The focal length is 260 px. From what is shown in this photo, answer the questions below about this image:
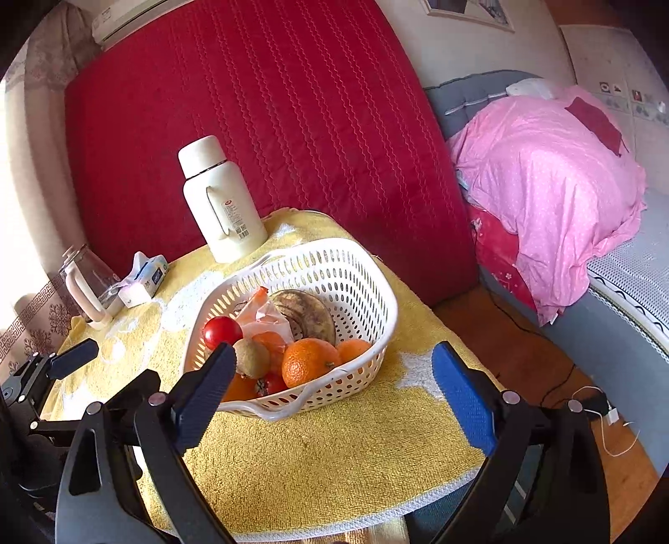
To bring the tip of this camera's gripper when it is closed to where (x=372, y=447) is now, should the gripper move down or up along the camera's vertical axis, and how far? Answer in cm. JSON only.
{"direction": "down", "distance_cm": 8.0}

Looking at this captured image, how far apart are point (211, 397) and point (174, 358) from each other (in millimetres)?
262

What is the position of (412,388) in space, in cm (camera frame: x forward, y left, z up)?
(17.8, -6.3, -8.8)

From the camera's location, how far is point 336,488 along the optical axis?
12.2 cm

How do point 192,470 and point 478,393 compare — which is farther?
point 192,470

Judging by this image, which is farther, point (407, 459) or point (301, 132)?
point (301, 132)

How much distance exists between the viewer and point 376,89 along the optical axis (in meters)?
0.883

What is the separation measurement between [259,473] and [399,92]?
1262 mm

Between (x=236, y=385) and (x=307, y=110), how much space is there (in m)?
1.031

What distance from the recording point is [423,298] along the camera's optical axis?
1.150m

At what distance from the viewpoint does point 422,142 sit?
96.5cm

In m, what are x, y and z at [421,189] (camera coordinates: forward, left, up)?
(1.015, -0.387, 0.363)

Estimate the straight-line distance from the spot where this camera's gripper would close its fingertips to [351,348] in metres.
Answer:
0.060

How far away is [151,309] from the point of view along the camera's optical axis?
1.324ft

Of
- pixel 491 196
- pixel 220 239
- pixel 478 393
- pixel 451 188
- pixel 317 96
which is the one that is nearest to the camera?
pixel 478 393

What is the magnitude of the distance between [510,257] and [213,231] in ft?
3.387

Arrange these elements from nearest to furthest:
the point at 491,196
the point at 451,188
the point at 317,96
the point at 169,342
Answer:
the point at 169,342 < the point at 317,96 < the point at 491,196 < the point at 451,188

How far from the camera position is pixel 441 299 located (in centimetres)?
118.8

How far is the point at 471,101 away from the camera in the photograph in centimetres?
109.9

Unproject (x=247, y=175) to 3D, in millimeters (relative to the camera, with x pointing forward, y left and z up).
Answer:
(920, 330, 388)

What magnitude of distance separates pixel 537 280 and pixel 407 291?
2.615 feet

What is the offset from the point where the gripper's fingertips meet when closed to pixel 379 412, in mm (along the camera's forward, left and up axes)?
(38, -34, -65)

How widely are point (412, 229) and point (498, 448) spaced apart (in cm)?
108.2

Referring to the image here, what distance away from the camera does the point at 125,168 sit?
2.606 feet

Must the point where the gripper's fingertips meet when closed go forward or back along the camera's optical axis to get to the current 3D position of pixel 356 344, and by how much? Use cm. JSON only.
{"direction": "forward", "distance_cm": 5.8}

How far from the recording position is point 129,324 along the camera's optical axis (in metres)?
0.381

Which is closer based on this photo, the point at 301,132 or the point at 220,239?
the point at 220,239
